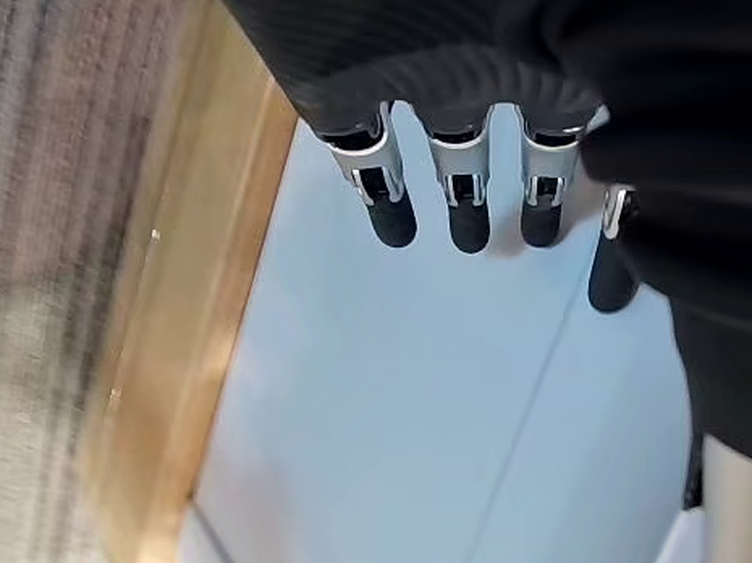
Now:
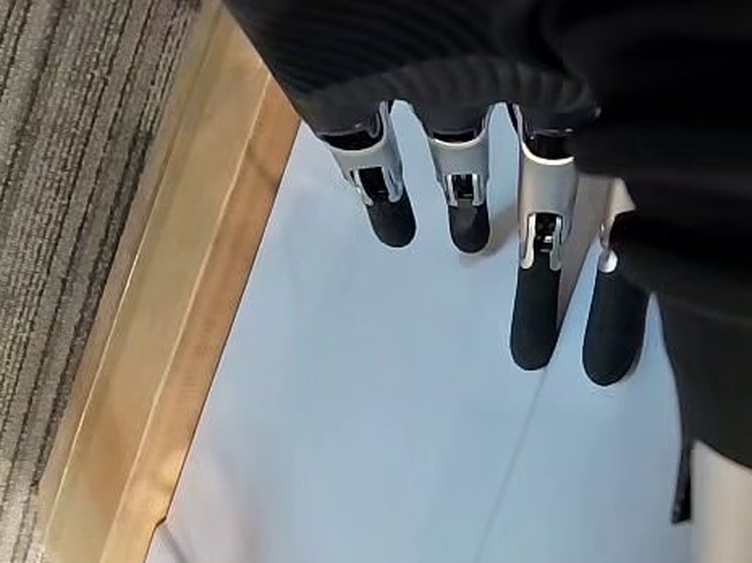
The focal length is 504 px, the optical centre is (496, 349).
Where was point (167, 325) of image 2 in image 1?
[187, 327]
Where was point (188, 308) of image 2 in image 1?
[206, 313]
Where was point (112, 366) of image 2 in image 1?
[136, 356]
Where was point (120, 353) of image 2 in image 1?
[143, 345]
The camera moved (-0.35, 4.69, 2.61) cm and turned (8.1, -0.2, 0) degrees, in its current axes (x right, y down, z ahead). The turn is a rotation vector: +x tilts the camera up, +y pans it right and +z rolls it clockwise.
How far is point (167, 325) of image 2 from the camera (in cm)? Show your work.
Match in image 1: (187, 327)
Lens distortion: small
With the camera's turn undone = (187, 327) rotated by (-8.1, 0.2, 0) degrees = (188, 398)
Parallax in y = 398 − 325 = 73 px
Pixels from centre = 398 − 349 = 49 px
Depth = (focal length × move down − pixels from centre × move ahead) / parallax = (504 × 4.69 − 49 × 2.61) / 73 = (2363.76 − 127.89) / 73 = 2235.87 / 73 = 30.6 cm
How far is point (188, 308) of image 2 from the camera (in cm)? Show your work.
Match in image 1: (206, 313)
Lens distortion: small
With the camera's turn undone = (206, 313) rotated by (-8.1, 0.2, 0) degrees = (208, 384)
Parallax in y = 384 − 308 = 76 px
Pixels from centre = 384 − 349 = 35 px
Depth = (focal length × move down − pixels from centre × move ahead) / parallax = (504 × 4.69 − 35 × 2.61) / 76 = (2363.76 − 91.35) / 76 = 2272.41 / 76 = 29.9 cm
